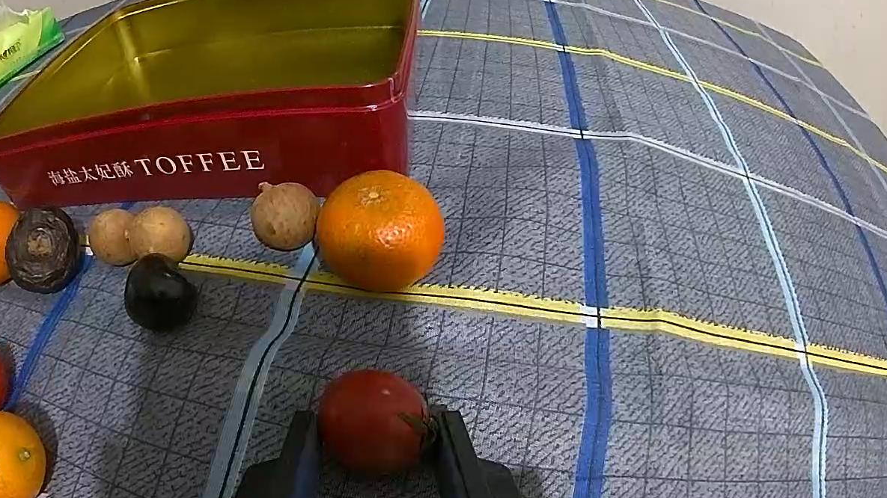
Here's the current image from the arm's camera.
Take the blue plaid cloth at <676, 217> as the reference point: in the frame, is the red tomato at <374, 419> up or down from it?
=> Down.
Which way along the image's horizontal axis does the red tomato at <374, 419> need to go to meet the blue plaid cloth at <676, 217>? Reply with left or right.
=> Right.
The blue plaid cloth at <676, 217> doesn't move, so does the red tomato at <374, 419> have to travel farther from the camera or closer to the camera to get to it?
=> Farther.
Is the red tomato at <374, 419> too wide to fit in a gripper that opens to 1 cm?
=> Yep.
